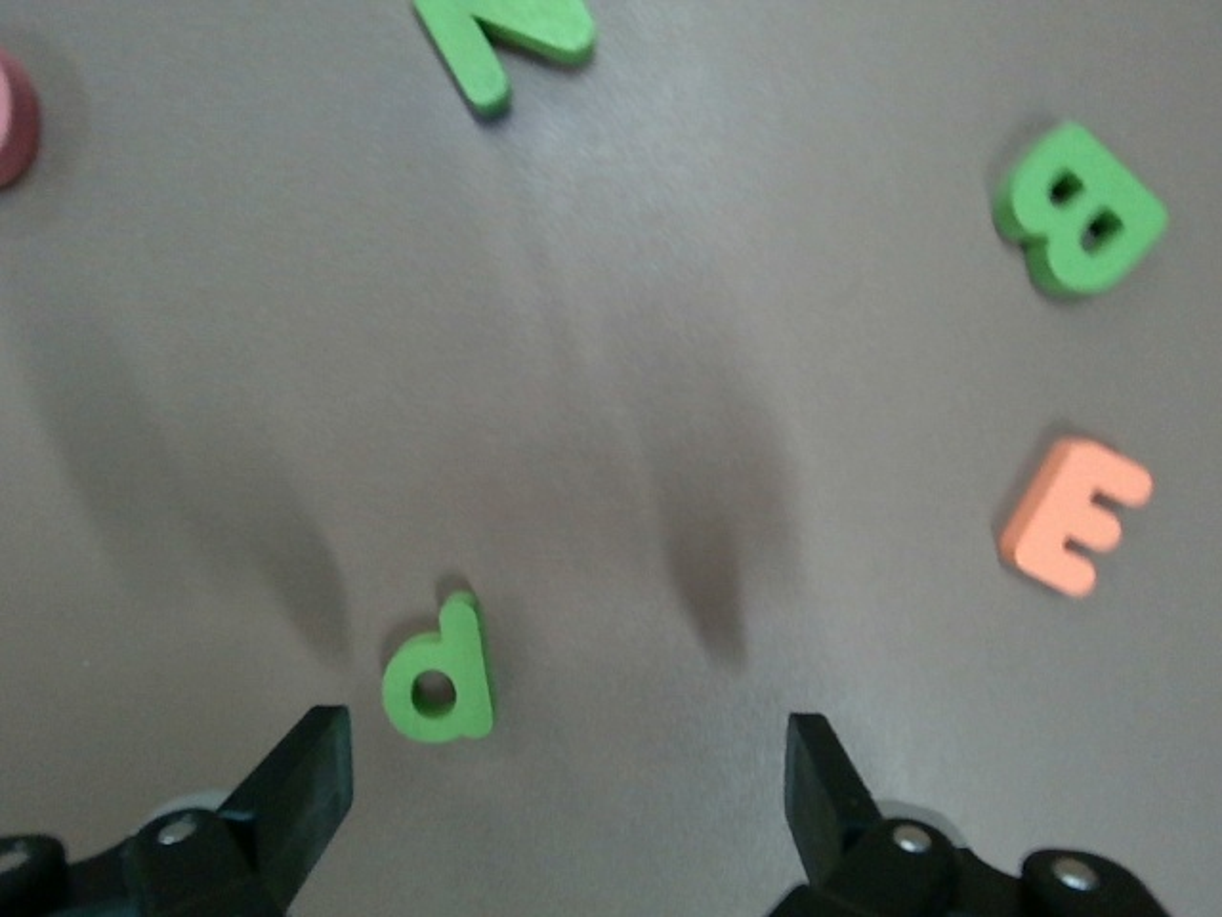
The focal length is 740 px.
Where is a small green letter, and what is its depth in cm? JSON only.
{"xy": [1079, 211], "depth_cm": 15.4}
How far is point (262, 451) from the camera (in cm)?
16.5
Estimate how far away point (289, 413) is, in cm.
16.4
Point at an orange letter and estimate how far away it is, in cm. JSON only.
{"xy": [1058, 514], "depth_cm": 16.3}
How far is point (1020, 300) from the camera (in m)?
0.163
